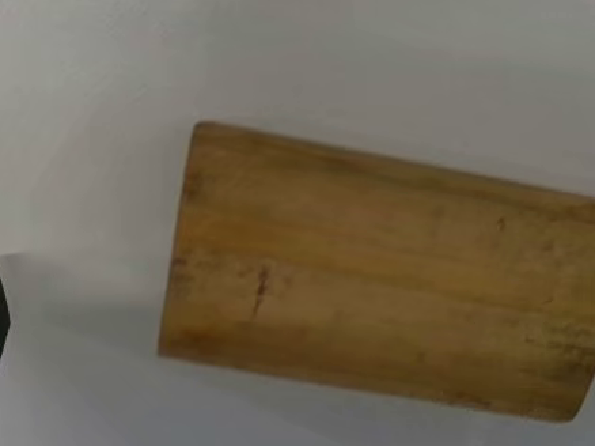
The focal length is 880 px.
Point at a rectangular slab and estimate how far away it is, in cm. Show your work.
Pixel: (402, 273)
Opposite edges: (379, 393), (424, 164)
Size in the image = sqrt((424 - 379)^2 + (393 - 164)^2) = 233 px
Real size ≈ 3.4 cm
Distance from the camera = focal length * real size / size in the image = 880 * 3.4 / 233 = 12.8 cm
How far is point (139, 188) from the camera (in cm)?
13.7
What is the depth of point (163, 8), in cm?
12.6
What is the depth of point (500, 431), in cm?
15.9
